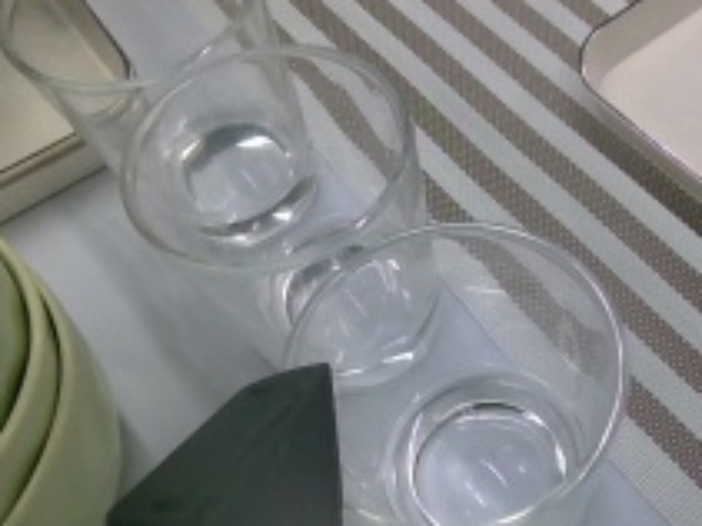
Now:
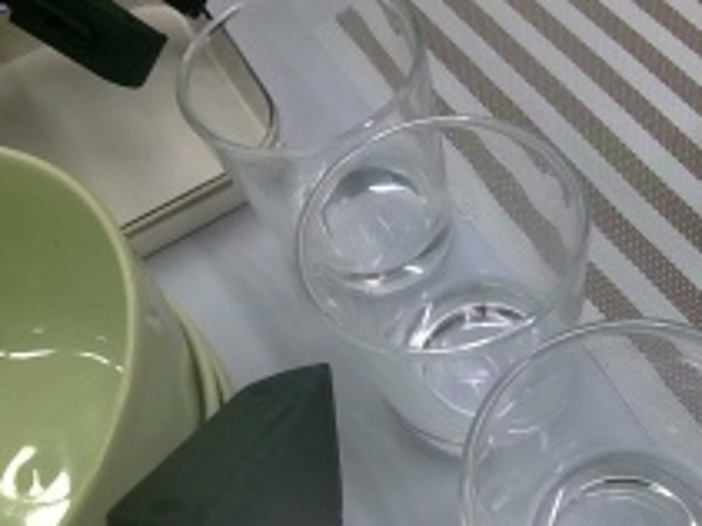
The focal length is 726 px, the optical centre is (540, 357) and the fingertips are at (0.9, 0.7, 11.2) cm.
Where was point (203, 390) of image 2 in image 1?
[30, 323]
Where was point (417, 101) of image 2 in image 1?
[256, 31]
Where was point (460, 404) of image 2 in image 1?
[332, 343]
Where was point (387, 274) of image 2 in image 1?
[252, 227]
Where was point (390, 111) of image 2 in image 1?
[226, 38]
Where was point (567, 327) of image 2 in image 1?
[400, 229]
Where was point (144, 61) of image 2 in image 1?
out of view
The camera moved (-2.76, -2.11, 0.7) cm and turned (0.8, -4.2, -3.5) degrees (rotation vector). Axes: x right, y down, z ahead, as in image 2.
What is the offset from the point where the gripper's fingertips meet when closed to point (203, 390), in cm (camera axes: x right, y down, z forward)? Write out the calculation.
In image 1: (30, 323)
Lens distortion: small
Corrected for the turn = (30, 323) rotated by (-0.8, 4.2, 3.5) degrees = (109, 306)
Disparity in x = 109 - 203 = -94 px
Pixels from centre = 109 - 540 = -431 px
Depth = (focal length * move right - pixels from centre * move ahead) / disparity = (726 * (-2.76) - (-431) * 0.7) / (-94) = (-2003.76 - (-301.7)) / (-94) = -1702.06 / (-94) = 18.1 cm
Right of the camera = (x - centre x) * depth / focal length = (203 - 540) * 18.1 / 726 = -8.4 cm
Down from the camera = (y - centre y) * depth / focal length = (390 - 357) * 18.1 / 726 = 0.8 cm
From the fingertips = (right, down, depth) - fingertips = (-8.4, 0.8, 18.1) - (0.9, 0.7, 11.2) = (-9.3, 0.1, 6.9) cm
Between the fingers? no
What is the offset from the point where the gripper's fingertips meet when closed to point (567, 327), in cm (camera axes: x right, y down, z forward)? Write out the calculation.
In image 1: (400, 229)
Lens distortion: small
Corrected for the turn = (400, 229) rotated by (-0.8, 4.2, 3.5) degrees = (462, 234)
Disparity in x = 462 - 567 = -105 px
Pixels from centre = 462 - 540 = -78 px
Depth = (focal length * move right - pixels from centre * move ahead) / disparity = (726 * (-2.76) - (-78) * 0.7) / (-105) = (-2003.76 - (-54.6)) / (-105) = -1949.16 / (-105) = 18.6 cm
Right of the camera = (x - centre x) * depth / focal length = (567 - 540) * 18.6 / 726 = 0.7 cm
Down from the camera = (y - centre y) * depth / focal length = (327 - 357) * 18.6 / 726 = -0.8 cm
From the fingertips = (right, down, depth) - fingertips = (0.7, -0.8, 18.6) - (0.9, 0.7, 11.2) = (-0.2, -1.5, 7.4) cm
Between the fingers? no
